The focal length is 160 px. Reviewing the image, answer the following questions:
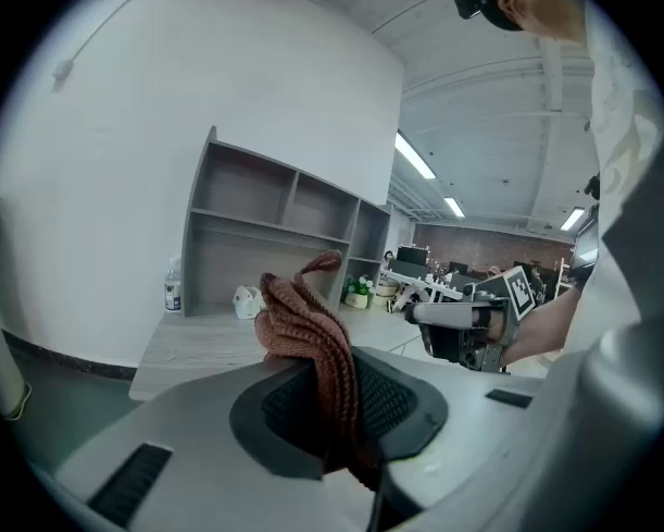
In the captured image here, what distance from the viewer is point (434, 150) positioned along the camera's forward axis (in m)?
2.054

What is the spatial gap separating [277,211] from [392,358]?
2.305ft

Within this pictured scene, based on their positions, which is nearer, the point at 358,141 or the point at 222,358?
the point at 222,358

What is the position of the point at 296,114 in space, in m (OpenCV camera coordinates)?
(-0.172, -0.711, 0.601)

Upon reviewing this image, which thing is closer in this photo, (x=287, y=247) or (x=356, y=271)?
(x=287, y=247)

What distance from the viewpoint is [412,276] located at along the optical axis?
2.773 m

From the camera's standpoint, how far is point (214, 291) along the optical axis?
585 millimetres

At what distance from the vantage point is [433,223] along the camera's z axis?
4.593 meters

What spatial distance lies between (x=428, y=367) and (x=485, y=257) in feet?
17.657

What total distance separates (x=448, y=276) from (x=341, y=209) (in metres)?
2.617

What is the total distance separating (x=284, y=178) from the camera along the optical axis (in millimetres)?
635

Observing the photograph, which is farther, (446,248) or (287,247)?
(446,248)

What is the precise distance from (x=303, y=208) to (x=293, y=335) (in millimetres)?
721

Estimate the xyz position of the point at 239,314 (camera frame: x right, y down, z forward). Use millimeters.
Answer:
(-323, 171, 521)

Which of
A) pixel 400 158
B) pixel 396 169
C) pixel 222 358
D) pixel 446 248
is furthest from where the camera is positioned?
pixel 446 248

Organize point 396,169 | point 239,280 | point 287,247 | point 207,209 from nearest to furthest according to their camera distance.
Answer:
point 207,209 → point 239,280 → point 287,247 → point 396,169

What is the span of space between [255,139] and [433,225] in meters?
5.375

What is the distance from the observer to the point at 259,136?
0.554 m

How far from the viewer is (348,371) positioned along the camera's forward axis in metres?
0.088

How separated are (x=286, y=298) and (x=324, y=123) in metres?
0.950

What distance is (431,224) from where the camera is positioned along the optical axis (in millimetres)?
4606

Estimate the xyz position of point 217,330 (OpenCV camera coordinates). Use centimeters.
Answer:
(-35.0, 19.7, 42.9)

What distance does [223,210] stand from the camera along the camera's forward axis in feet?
1.791
